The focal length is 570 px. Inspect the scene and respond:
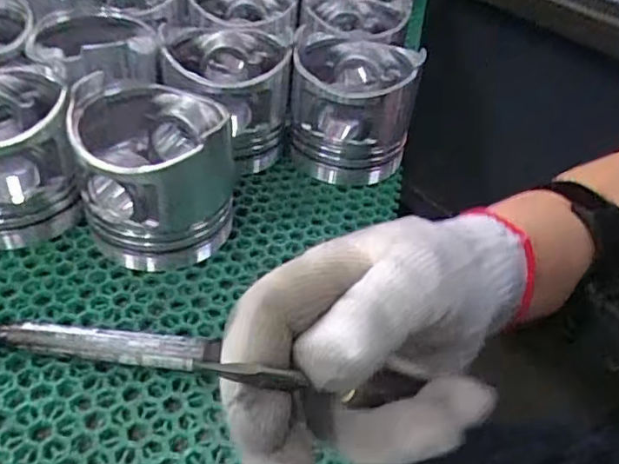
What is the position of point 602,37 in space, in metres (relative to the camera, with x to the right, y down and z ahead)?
(0.532, -0.353, 1.039)

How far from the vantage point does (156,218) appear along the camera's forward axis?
1.025ft

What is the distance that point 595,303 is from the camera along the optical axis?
290 mm

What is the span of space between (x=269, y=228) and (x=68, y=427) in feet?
0.56

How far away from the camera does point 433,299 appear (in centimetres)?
19.6

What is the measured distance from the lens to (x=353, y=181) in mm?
415

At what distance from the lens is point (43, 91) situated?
1.157ft

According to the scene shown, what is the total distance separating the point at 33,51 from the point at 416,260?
0.31 meters

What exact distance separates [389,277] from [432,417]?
48mm

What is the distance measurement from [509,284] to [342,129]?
0.624 feet

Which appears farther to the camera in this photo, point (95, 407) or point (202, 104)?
point (202, 104)

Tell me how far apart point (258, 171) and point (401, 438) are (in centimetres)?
26.8

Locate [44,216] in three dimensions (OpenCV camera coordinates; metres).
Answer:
(-0.163, -0.009, 0.348)

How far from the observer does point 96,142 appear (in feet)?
1.21

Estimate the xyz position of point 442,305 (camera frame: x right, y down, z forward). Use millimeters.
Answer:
(46, 26, 198)

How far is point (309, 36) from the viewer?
0.40 meters

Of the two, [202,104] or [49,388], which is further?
[202,104]

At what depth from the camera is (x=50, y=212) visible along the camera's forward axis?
1.142 ft

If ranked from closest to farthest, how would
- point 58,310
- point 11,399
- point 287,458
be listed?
point 287,458 → point 11,399 → point 58,310

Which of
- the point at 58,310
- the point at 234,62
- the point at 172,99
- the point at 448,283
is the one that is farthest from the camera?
the point at 234,62

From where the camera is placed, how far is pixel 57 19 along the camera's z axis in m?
0.39

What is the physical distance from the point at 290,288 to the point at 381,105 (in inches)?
8.59
